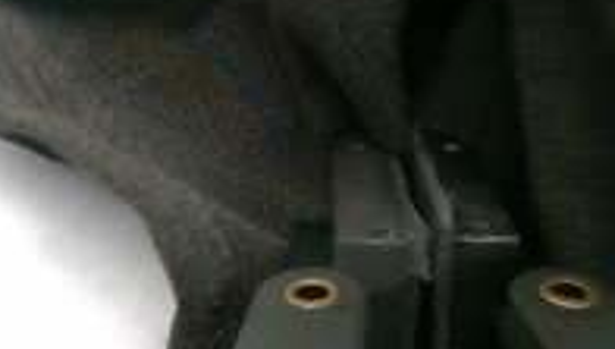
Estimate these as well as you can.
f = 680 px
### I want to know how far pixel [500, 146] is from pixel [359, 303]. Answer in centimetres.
4.5 centimetres

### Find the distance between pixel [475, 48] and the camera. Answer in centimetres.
10.6 centimetres

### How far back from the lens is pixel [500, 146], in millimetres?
104 millimetres

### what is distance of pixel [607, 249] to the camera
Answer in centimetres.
8.6 centimetres

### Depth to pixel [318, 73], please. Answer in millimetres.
122 millimetres

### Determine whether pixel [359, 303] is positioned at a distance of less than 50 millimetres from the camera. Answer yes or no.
No

